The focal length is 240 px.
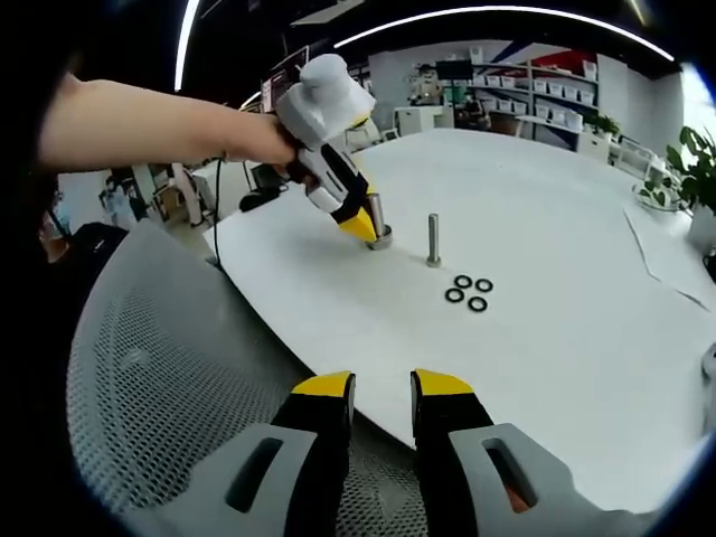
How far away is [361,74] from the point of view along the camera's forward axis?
13.248 ft

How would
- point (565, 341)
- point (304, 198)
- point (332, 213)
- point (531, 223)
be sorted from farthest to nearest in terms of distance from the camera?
point (304, 198) > point (531, 223) > point (332, 213) > point (565, 341)

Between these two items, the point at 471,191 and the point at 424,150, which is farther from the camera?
the point at 424,150

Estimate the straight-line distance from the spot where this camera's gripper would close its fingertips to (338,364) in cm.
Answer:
7.0

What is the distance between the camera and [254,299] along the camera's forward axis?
26.0cm

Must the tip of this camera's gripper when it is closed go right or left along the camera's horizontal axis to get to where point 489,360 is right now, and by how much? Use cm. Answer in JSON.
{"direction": "right", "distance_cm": 7.9}

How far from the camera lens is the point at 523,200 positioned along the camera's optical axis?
1.118 ft

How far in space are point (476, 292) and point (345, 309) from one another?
0.421 ft

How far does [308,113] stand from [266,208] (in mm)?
383

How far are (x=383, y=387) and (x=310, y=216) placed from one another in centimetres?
32.6

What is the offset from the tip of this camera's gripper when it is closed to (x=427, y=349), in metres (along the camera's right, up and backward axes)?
(0.033, -0.010, -0.050)

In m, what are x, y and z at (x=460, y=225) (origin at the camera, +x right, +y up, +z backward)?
(0.121, 0.058, -0.306)

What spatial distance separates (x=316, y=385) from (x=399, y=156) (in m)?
0.673

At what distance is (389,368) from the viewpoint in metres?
0.171

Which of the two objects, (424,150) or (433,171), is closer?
(433,171)

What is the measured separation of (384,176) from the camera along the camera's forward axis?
1.661ft

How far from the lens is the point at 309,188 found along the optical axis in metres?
0.217

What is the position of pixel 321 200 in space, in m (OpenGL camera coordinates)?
(-0.049, 0.065, -0.220)

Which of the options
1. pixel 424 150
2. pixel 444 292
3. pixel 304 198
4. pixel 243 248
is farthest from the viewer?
pixel 424 150

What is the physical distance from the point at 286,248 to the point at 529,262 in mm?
325

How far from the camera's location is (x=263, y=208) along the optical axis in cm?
49.6

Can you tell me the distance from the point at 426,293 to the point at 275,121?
0.736 ft

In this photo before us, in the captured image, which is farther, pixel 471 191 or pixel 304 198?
pixel 304 198

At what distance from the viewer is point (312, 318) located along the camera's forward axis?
22.4 cm

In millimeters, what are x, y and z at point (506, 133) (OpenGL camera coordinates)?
(2667, 2669, -3603)

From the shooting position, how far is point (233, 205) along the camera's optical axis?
189.1cm

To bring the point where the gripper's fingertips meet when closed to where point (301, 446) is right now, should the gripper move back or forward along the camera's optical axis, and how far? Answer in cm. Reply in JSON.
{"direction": "back", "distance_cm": 7.6}
